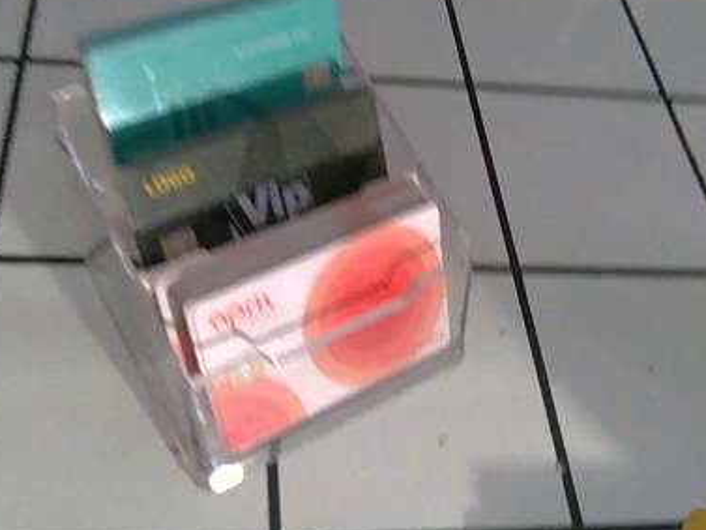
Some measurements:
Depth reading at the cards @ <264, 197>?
234 mm

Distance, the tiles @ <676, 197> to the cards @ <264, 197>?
198 mm

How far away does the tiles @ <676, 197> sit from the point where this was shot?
336 mm

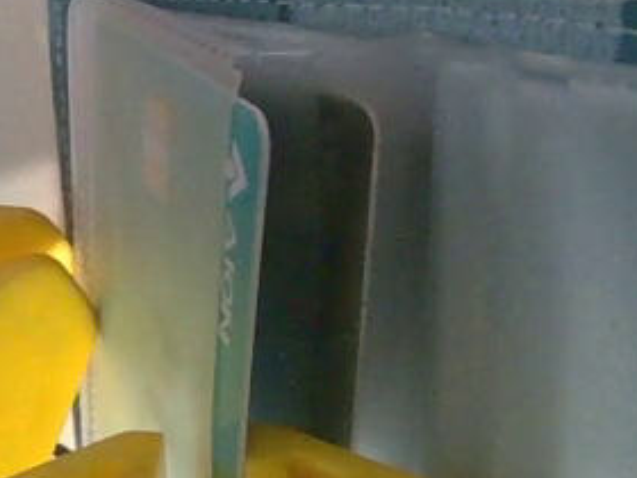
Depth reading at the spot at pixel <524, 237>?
82 mm

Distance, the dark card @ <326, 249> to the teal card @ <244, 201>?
25 mm

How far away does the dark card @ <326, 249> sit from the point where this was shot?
99 mm

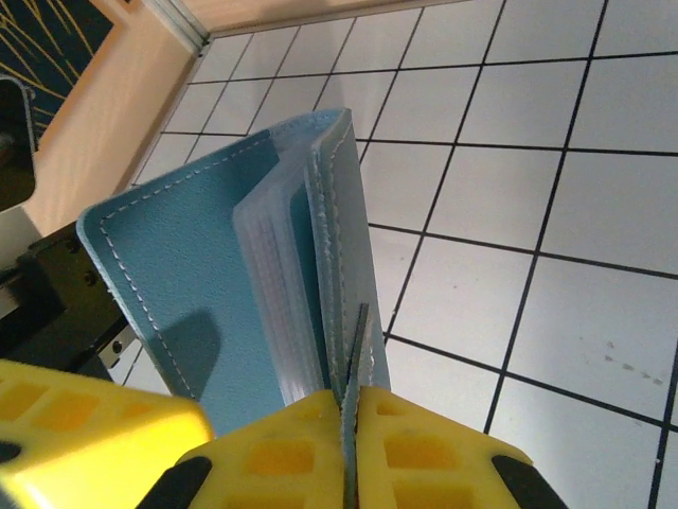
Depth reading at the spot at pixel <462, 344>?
337 mm

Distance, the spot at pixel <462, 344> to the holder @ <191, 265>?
275 mm

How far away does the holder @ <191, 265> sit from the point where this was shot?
109 mm

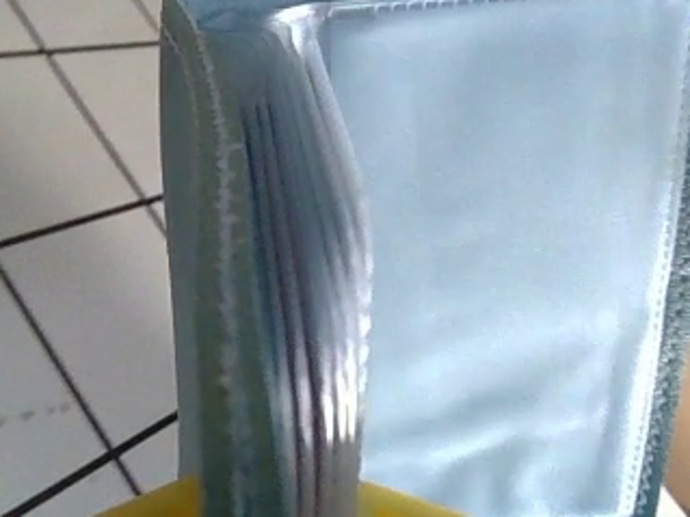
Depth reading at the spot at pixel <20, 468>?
303 mm

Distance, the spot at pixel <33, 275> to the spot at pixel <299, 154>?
304 mm

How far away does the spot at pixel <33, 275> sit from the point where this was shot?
353 mm

